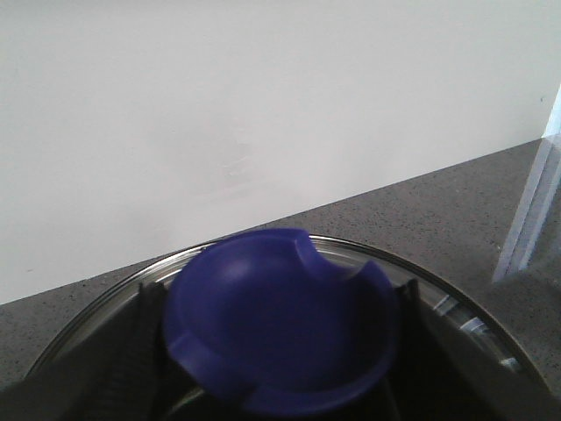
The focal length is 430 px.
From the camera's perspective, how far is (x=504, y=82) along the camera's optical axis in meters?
0.55

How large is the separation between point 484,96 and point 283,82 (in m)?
0.29

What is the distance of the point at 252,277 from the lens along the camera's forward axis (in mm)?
117

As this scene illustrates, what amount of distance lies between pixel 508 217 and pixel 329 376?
17.03 inches

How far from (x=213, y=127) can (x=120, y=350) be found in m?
0.33

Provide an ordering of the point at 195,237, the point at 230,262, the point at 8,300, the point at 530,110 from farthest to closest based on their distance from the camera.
the point at 530,110, the point at 195,237, the point at 8,300, the point at 230,262

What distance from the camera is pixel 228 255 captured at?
0.393 ft

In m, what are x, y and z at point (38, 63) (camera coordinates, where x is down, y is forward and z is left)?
(-0.088, 0.301, 0.169)

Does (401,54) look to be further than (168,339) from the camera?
Yes

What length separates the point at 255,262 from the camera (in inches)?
4.71

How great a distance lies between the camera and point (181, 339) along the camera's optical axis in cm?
9.2

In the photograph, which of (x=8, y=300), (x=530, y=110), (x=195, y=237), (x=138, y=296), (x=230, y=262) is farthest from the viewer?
(x=530, y=110)

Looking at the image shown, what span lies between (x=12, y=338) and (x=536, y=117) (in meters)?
0.68

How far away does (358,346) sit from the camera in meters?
0.10

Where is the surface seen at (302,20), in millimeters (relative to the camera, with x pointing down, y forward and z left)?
(-150, 381, -19)

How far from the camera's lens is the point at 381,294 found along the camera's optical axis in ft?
0.34

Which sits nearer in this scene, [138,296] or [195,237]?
[138,296]

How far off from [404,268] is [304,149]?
284 millimetres

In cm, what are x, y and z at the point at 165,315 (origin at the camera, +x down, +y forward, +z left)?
(2.8, 9.8, 2.6)

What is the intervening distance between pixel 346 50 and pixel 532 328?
0.29 metres

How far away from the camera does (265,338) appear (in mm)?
104

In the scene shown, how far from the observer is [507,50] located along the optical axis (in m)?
0.52

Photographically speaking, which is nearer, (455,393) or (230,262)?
(455,393)
